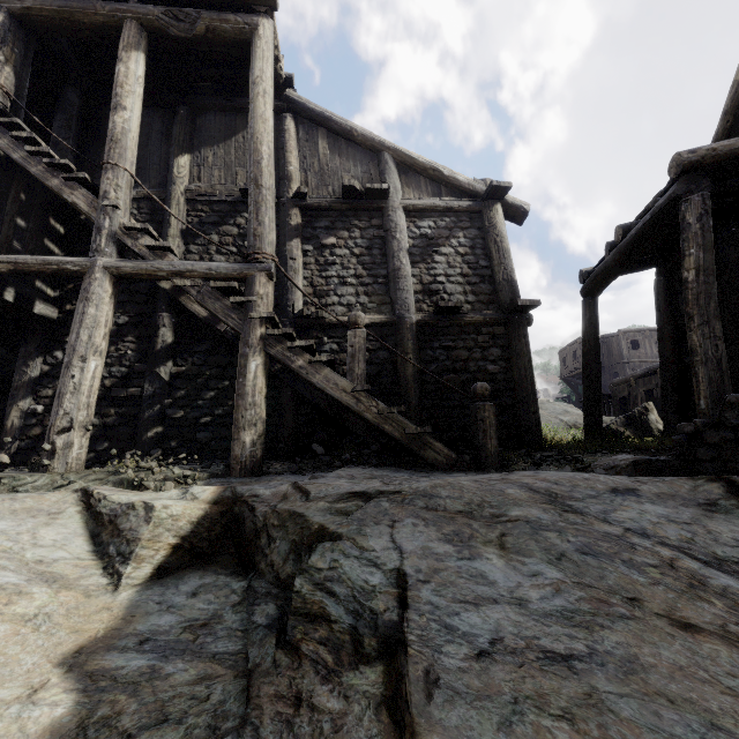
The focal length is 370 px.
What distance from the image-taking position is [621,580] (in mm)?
2209

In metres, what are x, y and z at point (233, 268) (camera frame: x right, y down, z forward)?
(-2.05, -1.53, 5.59)

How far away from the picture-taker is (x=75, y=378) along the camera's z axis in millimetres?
5000

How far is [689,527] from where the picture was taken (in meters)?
2.57

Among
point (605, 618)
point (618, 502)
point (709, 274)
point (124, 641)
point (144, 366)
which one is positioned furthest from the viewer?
point (144, 366)

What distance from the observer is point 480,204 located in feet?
28.9

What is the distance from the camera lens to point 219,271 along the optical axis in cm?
556

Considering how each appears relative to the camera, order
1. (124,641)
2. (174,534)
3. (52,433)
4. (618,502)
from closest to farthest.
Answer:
(124,641) < (618,502) < (174,534) < (52,433)

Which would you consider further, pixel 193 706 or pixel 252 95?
pixel 252 95

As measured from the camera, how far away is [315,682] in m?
2.29

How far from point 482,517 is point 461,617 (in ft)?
3.03

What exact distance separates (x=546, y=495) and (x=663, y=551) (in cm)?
82

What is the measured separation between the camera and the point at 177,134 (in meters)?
8.48

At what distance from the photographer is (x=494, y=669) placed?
6.02ft

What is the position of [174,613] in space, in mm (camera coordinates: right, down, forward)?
(-1447, 1816, 2748)

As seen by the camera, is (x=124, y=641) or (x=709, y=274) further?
(x=709, y=274)

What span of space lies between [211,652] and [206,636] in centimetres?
14

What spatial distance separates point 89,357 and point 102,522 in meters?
2.87

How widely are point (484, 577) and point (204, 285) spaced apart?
5218 mm

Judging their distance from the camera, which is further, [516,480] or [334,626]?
[516,480]

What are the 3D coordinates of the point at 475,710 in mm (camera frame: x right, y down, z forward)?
(483, 1561, 1690)

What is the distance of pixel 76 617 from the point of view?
2514mm

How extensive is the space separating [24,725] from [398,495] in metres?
2.59
